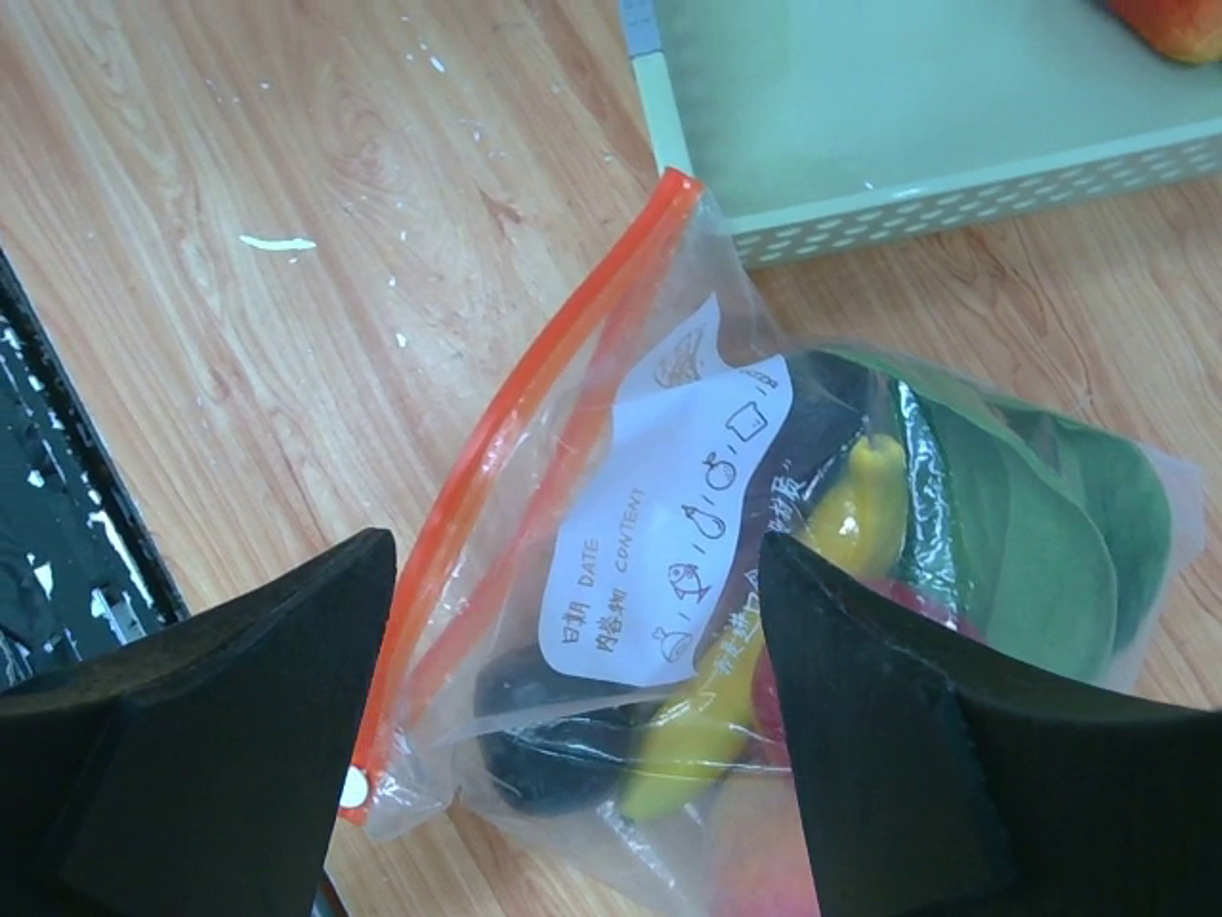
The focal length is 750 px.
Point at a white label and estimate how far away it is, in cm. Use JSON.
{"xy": [646, 543], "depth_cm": 20.9}
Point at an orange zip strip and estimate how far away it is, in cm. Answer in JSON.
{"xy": [638, 262], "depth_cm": 20.9}
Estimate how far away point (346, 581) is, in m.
0.123
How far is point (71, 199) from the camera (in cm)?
33.2
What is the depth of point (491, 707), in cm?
21.0
